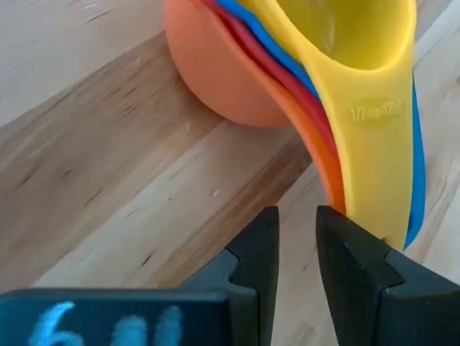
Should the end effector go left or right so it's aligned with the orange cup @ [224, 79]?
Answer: Left.
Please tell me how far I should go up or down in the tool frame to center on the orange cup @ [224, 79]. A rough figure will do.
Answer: 4 cm up.
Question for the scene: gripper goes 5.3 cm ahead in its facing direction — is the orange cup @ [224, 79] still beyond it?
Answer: No.
